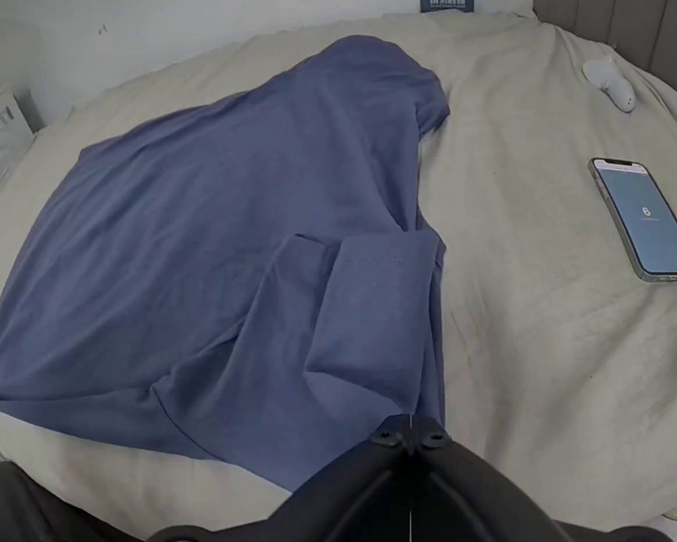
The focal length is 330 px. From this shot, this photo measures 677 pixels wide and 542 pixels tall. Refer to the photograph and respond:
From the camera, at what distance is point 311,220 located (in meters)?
0.25

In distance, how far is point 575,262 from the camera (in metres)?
0.19

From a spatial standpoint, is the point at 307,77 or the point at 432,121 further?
the point at 307,77

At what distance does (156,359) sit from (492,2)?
1251mm

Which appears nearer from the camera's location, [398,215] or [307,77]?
[398,215]

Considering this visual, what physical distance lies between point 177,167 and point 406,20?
740 millimetres

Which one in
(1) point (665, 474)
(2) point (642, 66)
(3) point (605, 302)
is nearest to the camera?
(1) point (665, 474)

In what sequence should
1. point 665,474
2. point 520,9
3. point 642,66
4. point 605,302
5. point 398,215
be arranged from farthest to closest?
1. point 520,9
2. point 642,66
3. point 398,215
4. point 605,302
5. point 665,474

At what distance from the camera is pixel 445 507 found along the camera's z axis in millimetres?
64

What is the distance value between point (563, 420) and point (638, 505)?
7.3cm

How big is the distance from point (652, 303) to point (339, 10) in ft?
3.80

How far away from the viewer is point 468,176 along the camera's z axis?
10.38 inches

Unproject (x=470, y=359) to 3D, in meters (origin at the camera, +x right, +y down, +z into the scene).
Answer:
(0.075, 0.052, 0.175)

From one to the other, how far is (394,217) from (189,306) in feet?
0.55

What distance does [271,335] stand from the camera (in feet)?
0.65

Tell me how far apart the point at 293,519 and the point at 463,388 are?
0.448 ft

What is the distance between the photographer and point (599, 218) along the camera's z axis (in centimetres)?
21.1

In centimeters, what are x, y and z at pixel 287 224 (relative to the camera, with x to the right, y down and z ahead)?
(-4.0, -3.6, 25.9)

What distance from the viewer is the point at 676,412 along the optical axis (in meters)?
0.11

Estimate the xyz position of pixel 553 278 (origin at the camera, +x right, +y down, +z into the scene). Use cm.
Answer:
(14.4, 0.4, 19.0)

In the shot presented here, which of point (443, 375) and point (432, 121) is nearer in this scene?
point (443, 375)

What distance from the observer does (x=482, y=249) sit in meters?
0.22

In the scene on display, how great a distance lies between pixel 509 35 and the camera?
0.50 m
